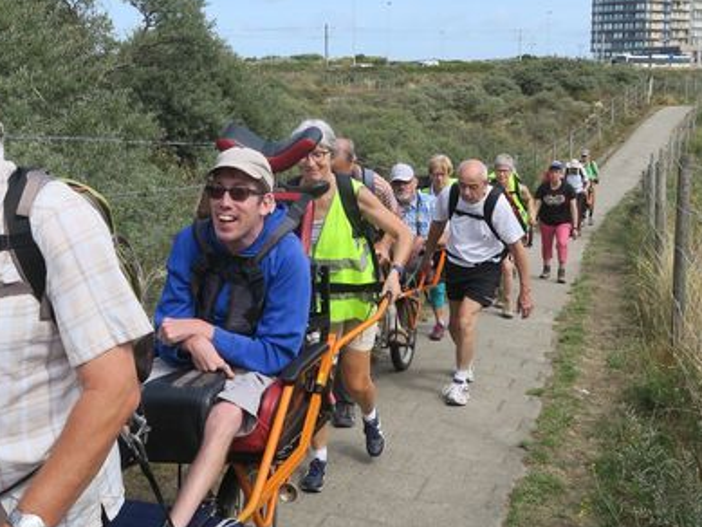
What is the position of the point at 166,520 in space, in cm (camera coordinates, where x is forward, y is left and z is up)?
(290, 57, -79)

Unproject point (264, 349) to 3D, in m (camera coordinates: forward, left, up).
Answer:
(3.52, 0.33, -0.32)

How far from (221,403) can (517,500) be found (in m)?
2.32

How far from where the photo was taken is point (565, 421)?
20.8ft

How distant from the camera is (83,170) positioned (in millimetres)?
6383

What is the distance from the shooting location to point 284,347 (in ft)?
11.6

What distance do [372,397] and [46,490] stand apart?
3682mm

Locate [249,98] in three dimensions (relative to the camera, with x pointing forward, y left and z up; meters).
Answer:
(16.55, 1.82, 2.98)

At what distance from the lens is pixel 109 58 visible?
14.3 m

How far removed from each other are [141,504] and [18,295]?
157 centimetres

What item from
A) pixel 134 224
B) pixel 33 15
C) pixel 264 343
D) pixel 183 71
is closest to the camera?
pixel 264 343

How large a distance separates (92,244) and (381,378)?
5637mm

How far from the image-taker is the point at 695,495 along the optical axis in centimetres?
418

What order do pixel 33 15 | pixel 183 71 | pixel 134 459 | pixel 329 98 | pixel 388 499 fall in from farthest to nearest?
pixel 329 98 → pixel 183 71 → pixel 33 15 → pixel 388 499 → pixel 134 459

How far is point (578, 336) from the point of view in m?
8.86

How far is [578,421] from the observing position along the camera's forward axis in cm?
640

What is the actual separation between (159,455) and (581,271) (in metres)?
10.5

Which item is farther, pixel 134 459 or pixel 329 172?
pixel 329 172

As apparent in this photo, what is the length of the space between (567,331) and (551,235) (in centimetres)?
330

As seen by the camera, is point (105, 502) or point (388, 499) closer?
point (105, 502)

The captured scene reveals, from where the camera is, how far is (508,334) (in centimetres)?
907

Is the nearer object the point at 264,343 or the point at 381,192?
the point at 264,343

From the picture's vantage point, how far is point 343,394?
6382 millimetres
